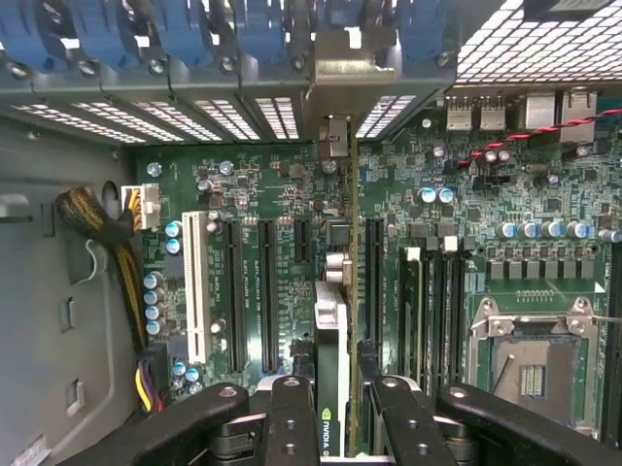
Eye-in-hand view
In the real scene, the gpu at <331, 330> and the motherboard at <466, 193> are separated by 133 millimeters, point to point.
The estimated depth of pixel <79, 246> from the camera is 173 millimeters.
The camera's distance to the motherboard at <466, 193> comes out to 219 millimeters.
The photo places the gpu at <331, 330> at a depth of 131 millimeters.
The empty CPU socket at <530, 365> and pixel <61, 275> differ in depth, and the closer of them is pixel <61, 275>.
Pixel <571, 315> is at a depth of 221 millimeters.
